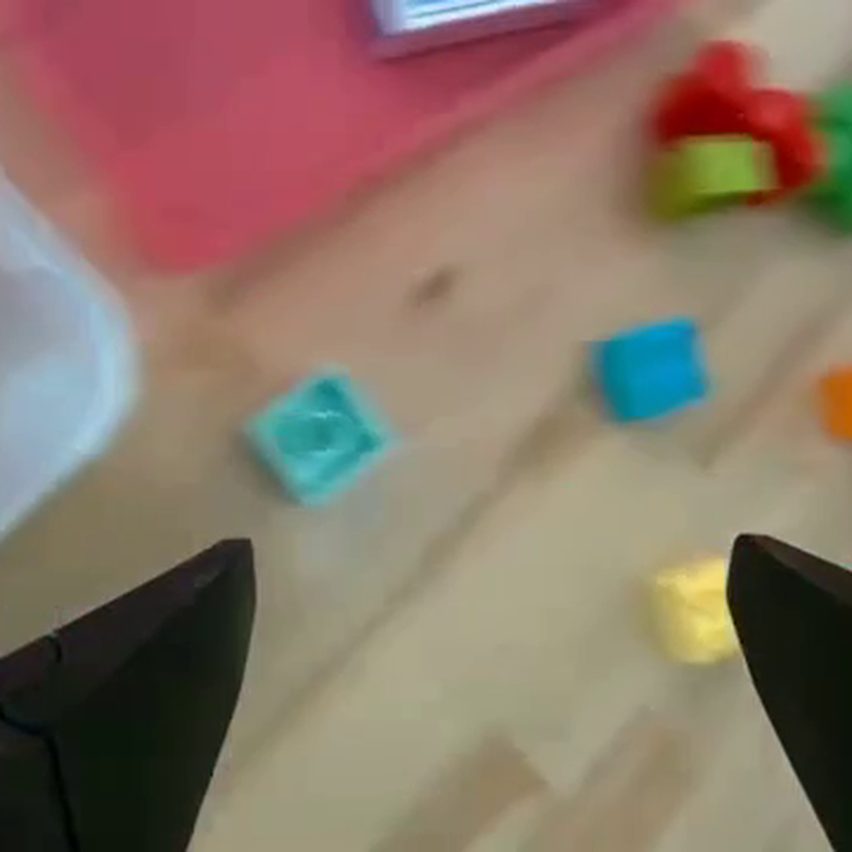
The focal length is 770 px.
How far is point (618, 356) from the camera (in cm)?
28.3
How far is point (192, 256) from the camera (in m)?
0.243
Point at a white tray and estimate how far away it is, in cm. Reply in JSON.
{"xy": [20, 356], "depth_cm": 22.3}
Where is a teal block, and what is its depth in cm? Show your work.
Pixel: (315, 439)
Opposite edges: (285, 395), (357, 480)
Apparent span = √((357 - 285)² + (480 - 395)²) = 111 px
Physical span ≈ 3.3 cm
Distance = focal length × physical span / apparent span = 770 × 3.3 / 111 = 22.9 cm
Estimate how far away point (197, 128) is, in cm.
24.7
